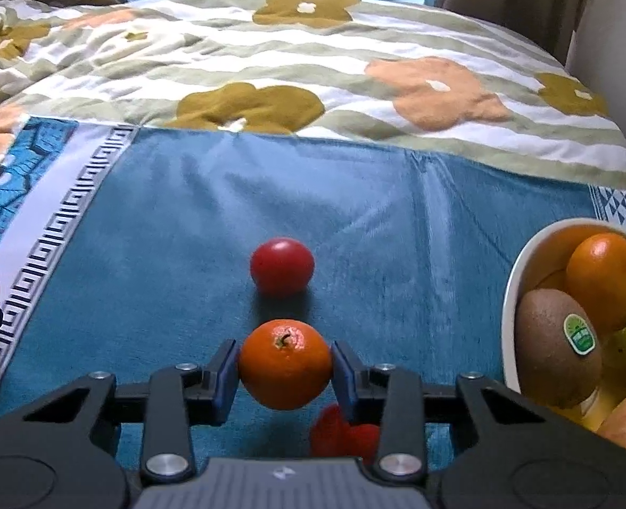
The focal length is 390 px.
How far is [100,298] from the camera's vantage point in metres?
0.205

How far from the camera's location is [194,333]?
198mm

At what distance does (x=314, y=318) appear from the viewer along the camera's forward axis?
8.13 inches

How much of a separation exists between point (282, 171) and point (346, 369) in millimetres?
186

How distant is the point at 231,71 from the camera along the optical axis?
0.726m

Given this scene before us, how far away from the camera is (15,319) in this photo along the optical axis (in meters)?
0.189

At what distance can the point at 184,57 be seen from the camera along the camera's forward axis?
2.535ft

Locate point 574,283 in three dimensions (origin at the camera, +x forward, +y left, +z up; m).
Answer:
(0.193, -0.151, -0.017)

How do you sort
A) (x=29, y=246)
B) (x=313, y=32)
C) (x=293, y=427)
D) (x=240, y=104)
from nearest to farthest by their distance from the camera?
(x=293, y=427)
(x=29, y=246)
(x=240, y=104)
(x=313, y=32)

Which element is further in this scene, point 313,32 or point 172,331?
point 313,32

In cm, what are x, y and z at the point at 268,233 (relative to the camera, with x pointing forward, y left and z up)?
(23.9, 2.7, 1.3)

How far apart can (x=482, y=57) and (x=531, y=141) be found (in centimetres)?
32.3

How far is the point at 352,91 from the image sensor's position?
67.9 centimetres

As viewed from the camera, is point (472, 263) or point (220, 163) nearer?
point (472, 263)

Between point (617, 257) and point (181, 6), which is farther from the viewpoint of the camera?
point (181, 6)

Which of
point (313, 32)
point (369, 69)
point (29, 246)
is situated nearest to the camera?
point (29, 246)

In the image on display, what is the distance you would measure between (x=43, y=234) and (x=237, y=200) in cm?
14.0

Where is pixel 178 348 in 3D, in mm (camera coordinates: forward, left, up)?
(192, 68, -48)

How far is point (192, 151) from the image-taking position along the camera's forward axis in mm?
284

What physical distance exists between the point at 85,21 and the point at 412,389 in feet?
4.000

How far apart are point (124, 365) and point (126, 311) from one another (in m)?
0.033

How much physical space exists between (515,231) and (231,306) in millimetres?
194

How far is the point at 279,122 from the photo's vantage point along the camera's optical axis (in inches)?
24.53
